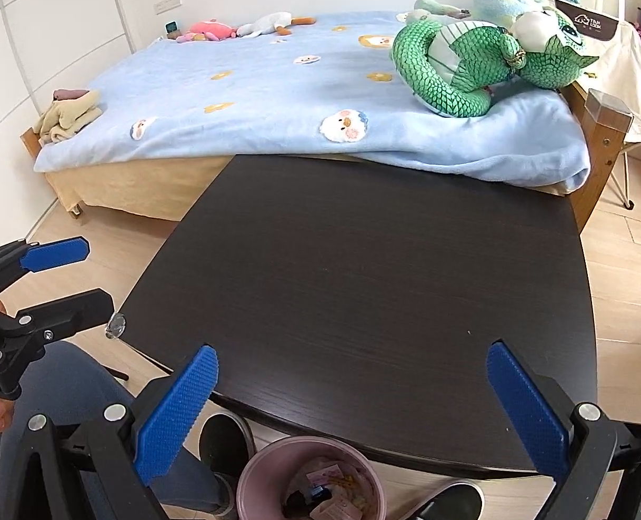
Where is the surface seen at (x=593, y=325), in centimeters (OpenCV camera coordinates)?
(30.2, 7.6, 26.2)

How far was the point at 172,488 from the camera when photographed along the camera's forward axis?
288 mm

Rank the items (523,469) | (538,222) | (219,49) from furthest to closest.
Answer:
(219,49) → (538,222) → (523,469)

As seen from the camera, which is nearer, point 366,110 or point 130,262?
point 366,110

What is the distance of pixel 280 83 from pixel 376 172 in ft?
1.442

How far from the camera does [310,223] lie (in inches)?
17.06

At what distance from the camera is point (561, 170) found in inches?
13.78

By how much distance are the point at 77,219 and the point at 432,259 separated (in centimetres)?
167.7

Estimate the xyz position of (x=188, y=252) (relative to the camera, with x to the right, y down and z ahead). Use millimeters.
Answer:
(-190, -10, 437)

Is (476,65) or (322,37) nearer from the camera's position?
(476,65)

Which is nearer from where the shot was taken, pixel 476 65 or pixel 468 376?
pixel 468 376

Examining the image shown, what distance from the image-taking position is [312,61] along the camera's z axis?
83.1cm

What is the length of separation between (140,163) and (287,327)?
2.197ft

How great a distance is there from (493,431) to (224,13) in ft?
6.725

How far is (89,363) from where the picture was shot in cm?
26.5

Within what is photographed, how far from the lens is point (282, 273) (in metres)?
0.387

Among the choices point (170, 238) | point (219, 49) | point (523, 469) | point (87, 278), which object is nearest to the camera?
point (523, 469)

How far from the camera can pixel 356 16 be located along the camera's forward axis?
115.8 cm

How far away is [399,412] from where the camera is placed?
0.263m

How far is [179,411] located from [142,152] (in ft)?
2.556

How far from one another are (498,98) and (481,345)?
18.80 inches

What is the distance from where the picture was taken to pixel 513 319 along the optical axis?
294mm

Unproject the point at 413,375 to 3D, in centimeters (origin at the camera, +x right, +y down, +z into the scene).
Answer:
(8.6, 11.0, 28.2)
